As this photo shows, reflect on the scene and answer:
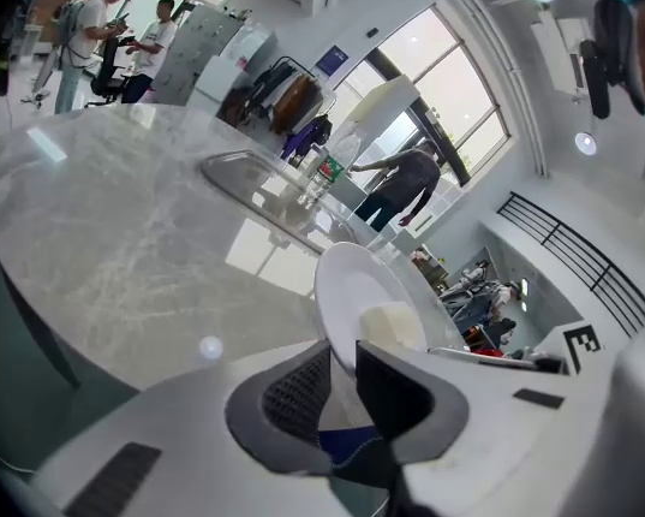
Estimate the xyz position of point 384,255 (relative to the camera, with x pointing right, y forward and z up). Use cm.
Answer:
(21.2, 59.3, 0.9)

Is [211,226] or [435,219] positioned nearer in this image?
[211,226]

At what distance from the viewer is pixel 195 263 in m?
0.149

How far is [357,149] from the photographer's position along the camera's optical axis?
445 mm

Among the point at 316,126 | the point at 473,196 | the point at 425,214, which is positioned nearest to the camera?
the point at 316,126

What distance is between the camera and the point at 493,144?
9.092 ft

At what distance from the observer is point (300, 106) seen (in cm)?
204.4

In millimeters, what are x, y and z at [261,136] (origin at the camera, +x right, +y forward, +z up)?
(-956, 2352, 1814)

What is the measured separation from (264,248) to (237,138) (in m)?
0.424

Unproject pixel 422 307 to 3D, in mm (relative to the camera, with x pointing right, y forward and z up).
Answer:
(293, 484, -149)

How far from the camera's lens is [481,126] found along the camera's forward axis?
2.577 meters

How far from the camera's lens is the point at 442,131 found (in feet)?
8.866

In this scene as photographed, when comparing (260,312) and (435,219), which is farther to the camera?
(435,219)

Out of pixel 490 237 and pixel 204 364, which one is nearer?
pixel 204 364

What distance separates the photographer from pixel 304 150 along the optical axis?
252.5 centimetres

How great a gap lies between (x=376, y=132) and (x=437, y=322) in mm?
1779

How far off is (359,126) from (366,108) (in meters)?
0.229

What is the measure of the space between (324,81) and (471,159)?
11.835ft

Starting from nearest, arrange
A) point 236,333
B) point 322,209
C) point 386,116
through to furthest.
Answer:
point 236,333 → point 322,209 → point 386,116

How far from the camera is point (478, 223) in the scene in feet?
11.877

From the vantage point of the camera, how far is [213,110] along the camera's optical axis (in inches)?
73.76

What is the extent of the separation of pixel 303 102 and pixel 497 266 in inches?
261.45

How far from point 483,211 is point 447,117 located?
245.4 centimetres
